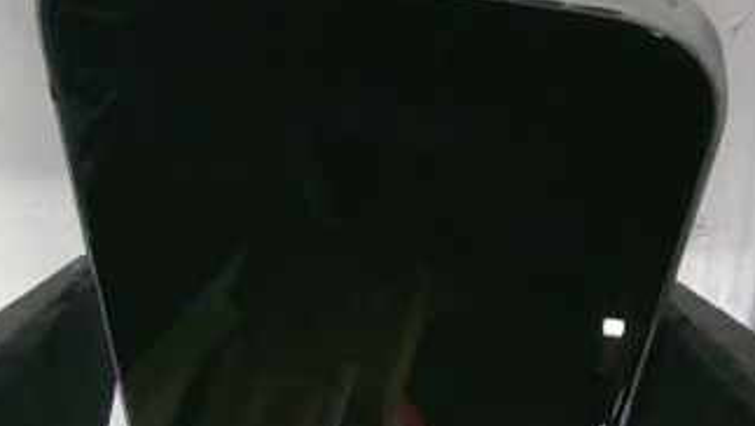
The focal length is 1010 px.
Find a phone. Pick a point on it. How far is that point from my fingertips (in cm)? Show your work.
Where the fingertips would meet: at (372, 272), depth ≈ 14.9 cm
Phone: at (389, 129), depth ≈ 10.9 cm
Ahead = object depth - fingertip depth = 10.9 - 14.9 = -4.0 cm
Right of the fingertips ≈ 0.2 cm
Down from the fingertips ≈ -2.0 cm
Straight-line distance = √(ahead² + right² + down²) = √((-4.0)² + 0.2² + (-2.0)²) = 4.5 cm
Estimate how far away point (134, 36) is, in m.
0.11
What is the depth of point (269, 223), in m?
0.12
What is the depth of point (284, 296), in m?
0.12
